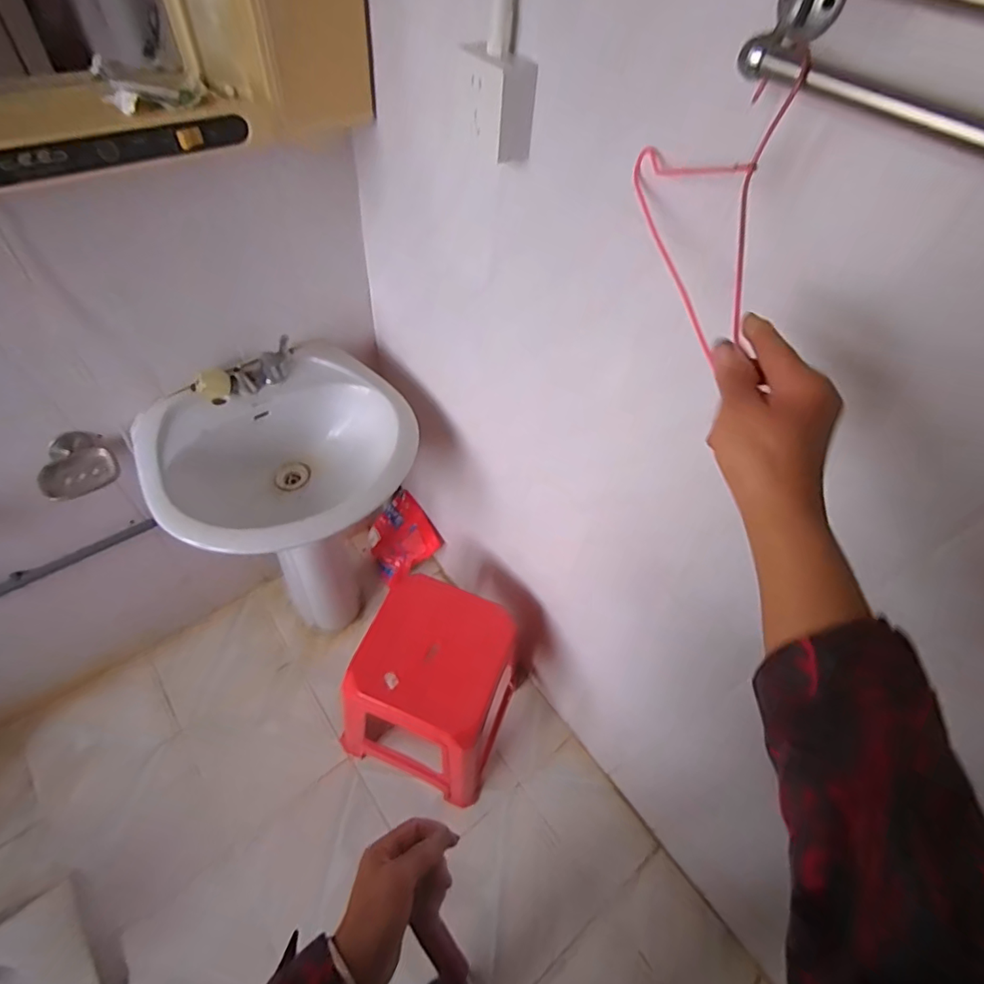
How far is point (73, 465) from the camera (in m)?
0.907
